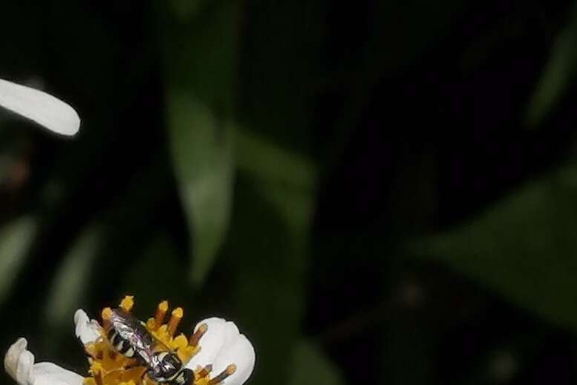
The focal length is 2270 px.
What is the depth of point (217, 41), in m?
0.24
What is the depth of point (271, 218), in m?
0.26
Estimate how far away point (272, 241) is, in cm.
25.5
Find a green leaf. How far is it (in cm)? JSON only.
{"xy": [203, 123], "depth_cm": 23.8}
